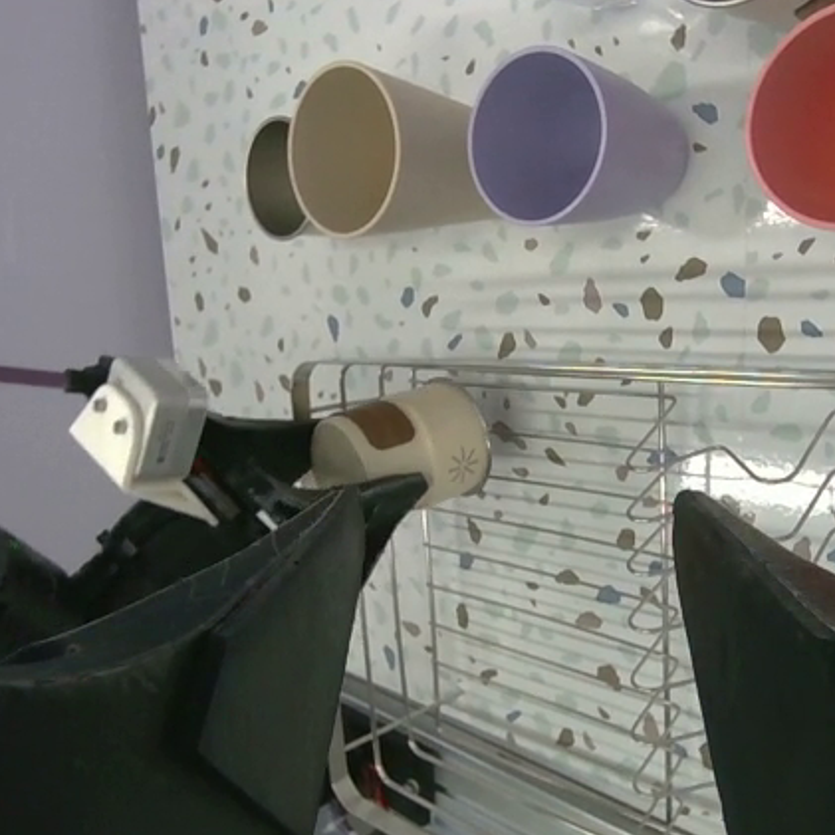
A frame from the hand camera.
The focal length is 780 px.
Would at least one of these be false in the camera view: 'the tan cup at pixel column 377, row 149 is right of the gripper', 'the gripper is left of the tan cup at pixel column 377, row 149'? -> Yes
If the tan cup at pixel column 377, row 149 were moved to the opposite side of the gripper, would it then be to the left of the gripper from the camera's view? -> No
